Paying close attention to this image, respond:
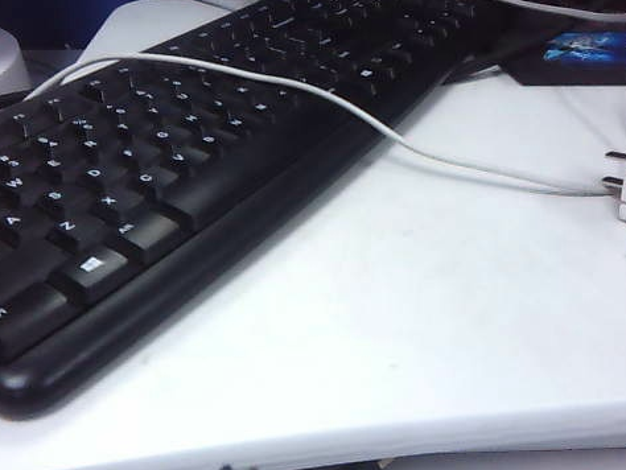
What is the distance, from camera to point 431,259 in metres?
0.234

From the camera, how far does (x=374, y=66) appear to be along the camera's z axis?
31.5cm

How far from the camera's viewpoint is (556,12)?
40.4 cm

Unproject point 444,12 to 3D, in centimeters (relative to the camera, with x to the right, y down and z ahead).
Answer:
(8.2, -14.0, 38.0)

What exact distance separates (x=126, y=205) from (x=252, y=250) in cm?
5.1

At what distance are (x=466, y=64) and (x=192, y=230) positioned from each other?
0.787ft

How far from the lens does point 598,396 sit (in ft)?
0.608

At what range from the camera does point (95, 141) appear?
0.239 metres

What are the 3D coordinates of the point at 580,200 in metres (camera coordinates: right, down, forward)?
(0.117, -0.015, 0.267)

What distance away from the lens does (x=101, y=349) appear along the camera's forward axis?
0.591 ft

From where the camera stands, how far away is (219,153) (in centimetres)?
23.9

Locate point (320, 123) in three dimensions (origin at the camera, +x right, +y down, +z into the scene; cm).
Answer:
(0.3, -5.0, 27.0)

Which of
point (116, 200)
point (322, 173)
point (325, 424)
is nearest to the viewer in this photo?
point (325, 424)

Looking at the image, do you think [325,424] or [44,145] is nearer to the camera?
[325,424]

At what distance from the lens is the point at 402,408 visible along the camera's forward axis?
0.592 feet

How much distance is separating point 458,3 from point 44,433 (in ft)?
1.147

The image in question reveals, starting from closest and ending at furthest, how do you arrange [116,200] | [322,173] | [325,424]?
[325,424] → [116,200] → [322,173]

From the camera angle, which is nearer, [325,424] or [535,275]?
[325,424]

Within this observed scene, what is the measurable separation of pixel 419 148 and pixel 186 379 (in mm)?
159

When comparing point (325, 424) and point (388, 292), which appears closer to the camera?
point (325, 424)

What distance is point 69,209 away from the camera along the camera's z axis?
8.14 inches

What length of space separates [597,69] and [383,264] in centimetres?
23.3
